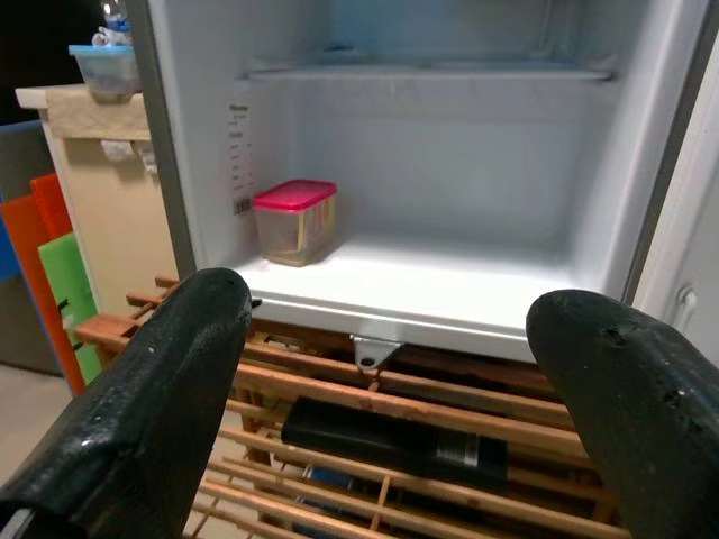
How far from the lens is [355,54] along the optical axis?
1.898ft

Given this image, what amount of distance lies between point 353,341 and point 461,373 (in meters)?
0.101

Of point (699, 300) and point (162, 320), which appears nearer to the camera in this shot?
point (162, 320)

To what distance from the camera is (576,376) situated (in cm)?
8.5

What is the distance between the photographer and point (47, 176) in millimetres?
1008

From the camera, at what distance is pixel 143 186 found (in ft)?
3.056

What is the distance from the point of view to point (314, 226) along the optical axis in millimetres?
467

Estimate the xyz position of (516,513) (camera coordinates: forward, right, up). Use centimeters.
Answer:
(44.7, 15.7, -24.9)

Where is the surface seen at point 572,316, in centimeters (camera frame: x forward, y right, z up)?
(8.6, 4.1, -1.0)

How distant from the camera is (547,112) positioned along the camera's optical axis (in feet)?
1.494

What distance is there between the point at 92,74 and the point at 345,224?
24.70 inches

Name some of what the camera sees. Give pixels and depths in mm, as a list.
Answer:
- open fridge [472, 281]: 436 mm

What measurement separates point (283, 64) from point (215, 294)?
498mm

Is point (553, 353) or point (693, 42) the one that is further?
point (693, 42)

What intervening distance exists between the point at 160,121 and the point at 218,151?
0.061 m

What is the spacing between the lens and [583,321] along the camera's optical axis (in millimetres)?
82

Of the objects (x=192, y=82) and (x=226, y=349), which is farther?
(x=192, y=82)

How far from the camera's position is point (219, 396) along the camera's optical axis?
81 mm
